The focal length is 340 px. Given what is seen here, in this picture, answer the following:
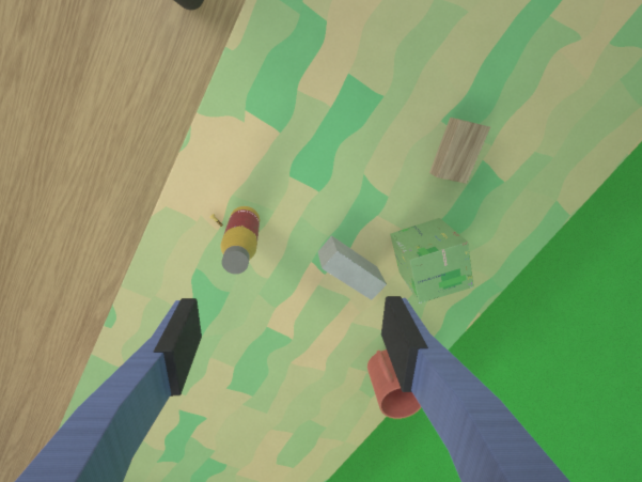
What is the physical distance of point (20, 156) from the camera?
1045 millimetres

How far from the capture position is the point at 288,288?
21.58 inches

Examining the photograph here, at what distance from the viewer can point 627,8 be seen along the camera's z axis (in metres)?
0.431

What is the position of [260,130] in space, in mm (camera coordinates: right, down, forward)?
(-81, -146, 437)

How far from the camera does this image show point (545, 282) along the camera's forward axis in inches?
31.81

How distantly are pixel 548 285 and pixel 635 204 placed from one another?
0.739ft

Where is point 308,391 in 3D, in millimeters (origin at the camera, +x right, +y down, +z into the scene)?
(-26, 287, 655)

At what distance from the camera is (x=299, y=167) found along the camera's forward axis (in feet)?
1.525

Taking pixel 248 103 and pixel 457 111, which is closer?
pixel 248 103

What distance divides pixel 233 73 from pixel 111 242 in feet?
3.516

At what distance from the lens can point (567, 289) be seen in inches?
29.88

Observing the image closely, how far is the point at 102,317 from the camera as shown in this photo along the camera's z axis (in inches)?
52.97

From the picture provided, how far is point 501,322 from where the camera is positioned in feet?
2.821

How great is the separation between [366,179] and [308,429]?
0.527 meters

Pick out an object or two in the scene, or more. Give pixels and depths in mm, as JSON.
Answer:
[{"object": "mug", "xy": [388, 383], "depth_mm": 570}, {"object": "bottle", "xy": [239, 239], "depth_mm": 390}, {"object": "box", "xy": [433, 260], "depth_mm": 455}, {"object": "block", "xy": [350, 268], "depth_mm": 485}]

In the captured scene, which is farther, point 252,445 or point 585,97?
point 252,445

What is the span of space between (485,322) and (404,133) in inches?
25.16
